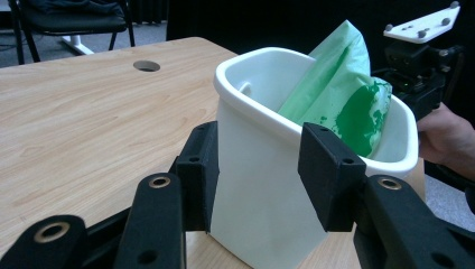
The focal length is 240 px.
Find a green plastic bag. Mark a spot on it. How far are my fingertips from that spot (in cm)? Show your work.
Where the fingertips would meet: at (258, 150), depth ≈ 11.4 cm
Green plastic bag: at (338, 99), depth ≈ 18.8 cm
Forward = object depth − fingertip depth = 18.8 − 11.4 = 7.4 cm
Right of the fingertips ≈ 6.9 cm
Down from the fingertips ≈ -3.5 cm
Distance = √(forward² + right² + down²) = √(7.4² + 6.9² + (-3.5)²) = 10.7 cm
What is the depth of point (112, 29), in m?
1.10
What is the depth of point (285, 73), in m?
0.23
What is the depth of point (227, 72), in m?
0.16
